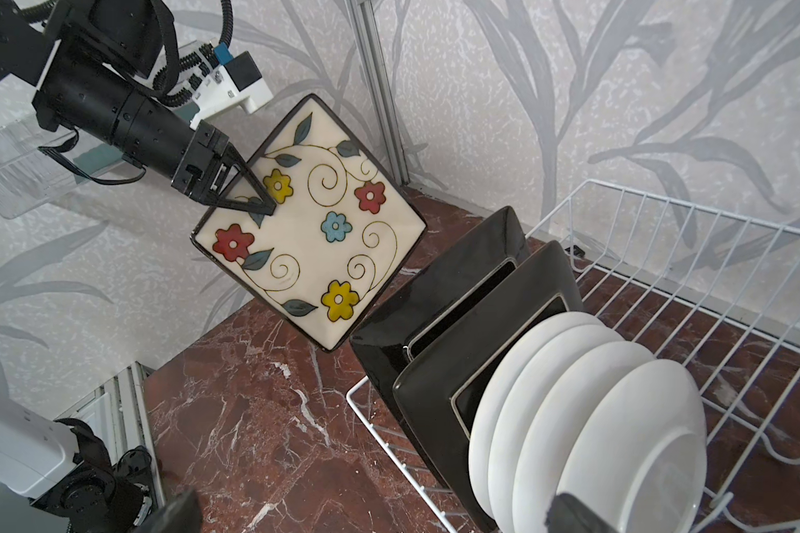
Measured against the square plate seen at (317, 256) and the round white plate seen at (584, 384), the gripper tips sit closer to the round white plate.
